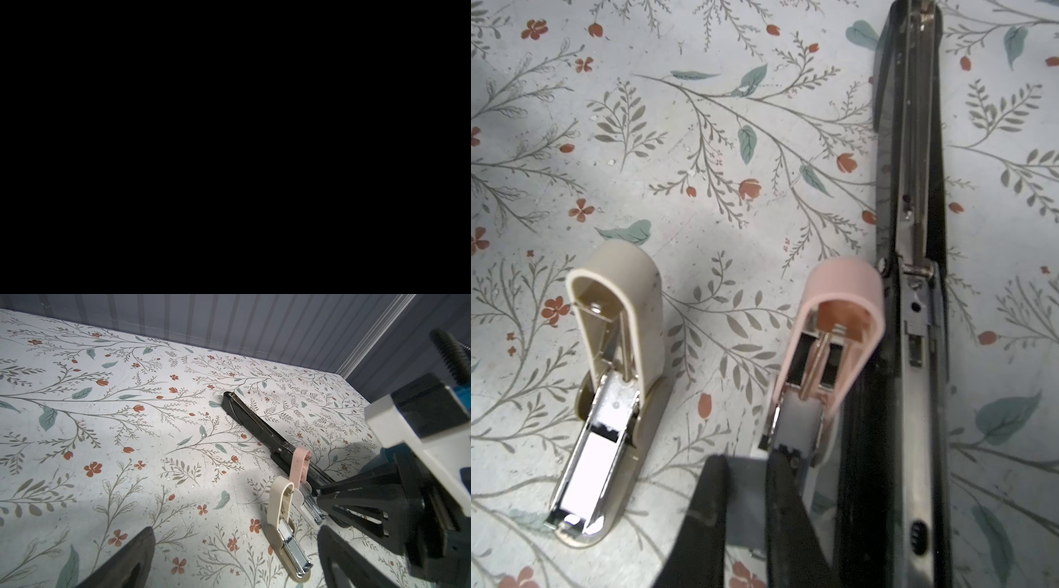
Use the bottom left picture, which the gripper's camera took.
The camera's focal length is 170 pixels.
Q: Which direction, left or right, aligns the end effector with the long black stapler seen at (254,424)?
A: right
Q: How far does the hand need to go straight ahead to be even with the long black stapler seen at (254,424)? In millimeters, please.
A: 208
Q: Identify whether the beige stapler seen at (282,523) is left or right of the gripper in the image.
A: right
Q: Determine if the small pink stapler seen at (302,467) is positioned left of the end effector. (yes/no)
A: no
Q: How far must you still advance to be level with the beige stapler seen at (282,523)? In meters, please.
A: 0.07
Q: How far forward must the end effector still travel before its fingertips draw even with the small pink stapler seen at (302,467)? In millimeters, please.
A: 114
